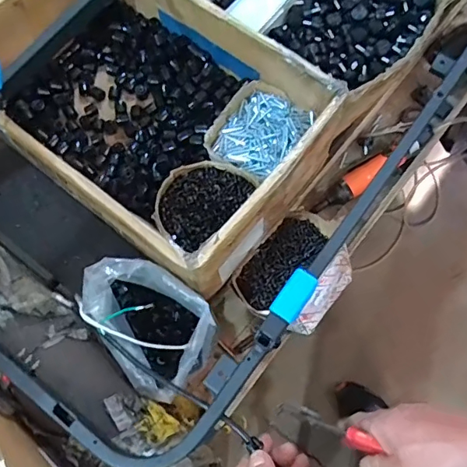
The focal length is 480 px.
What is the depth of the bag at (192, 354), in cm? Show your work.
Endpoints: (84, 269), (199, 370)
Actual size ≈ 20.3 cm
Size in pixels = √((199 − 84)² + (370 − 269)²) = 153 px
Depth = focal length × actual size / size in pixels = 480 × 20.3 / 153 = 63.7 cm
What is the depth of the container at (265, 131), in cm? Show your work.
Endpoints: (283, 93), (226, 164)
Actual size ≈ 14.8 cm
Size in pixels = √((283 − 226)² + (164 − 93)²) = 91 px
Depth = focal length × actual size / size in pixels = 480 × 14.8 / 91 = 78.1 cm
